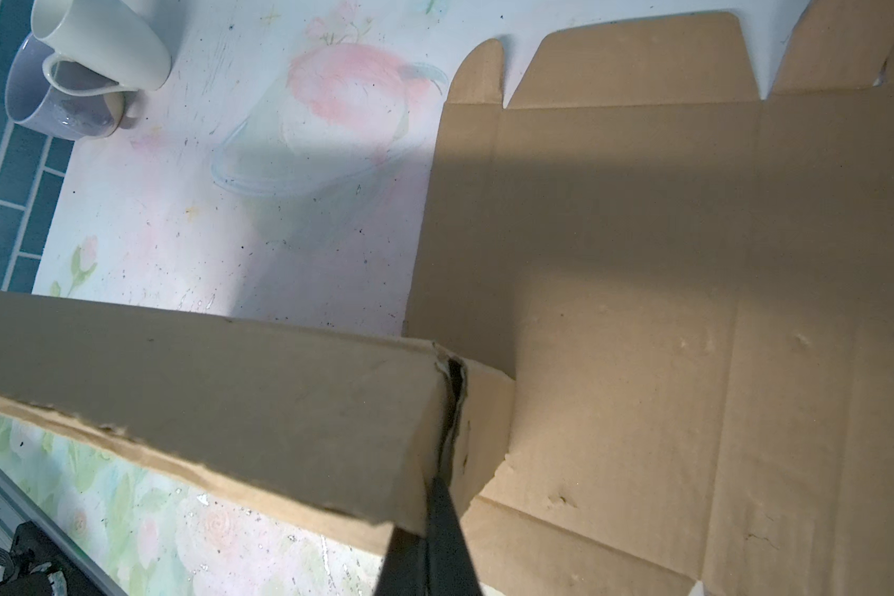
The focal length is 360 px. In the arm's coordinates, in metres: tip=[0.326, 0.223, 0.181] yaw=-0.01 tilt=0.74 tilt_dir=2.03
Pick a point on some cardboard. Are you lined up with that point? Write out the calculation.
Cardboard: pixel (669, 255)
Where the gripper would land if lowered vertically: (418, 498)
Error right in the image ≈ 0.103 m
Error up in the image ≈ 0.094 m
Image right, in the arm's axes = (cos(yaw), sin(yaw)) = (cos(-0.01), sin(-0.01)) = (1.000, -0.010)
Image up, in the arm's axes = (-sin(yaw), cos(yaw)) = (0.010, 1.000)
Move = error right × image right + error up × image up = 0.103 × (1.000, -0.010) + 0.094 × (0.010, 1.000) = (0.104, 0.093) m
Goal = tip + move = (0.326, 0.223) + (0.104, 0.093) = (0.430, 0.316) m
Length of the move = √(0.104² + 0.093²) = 0.140 m
Lined up (within 0.02 m)? 0.140 ≥ 0.02, so no
